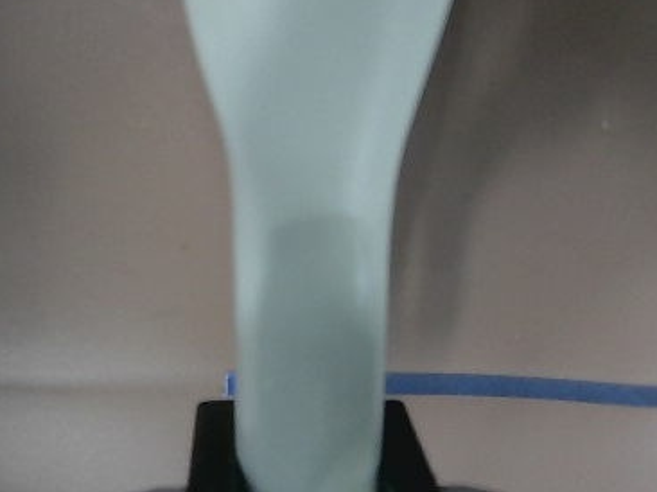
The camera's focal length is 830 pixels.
vertical distance from gripper axis to the brush handle seen at column 324, row 78 (gripper frame)? Roughly is fine. 72 millimetres up
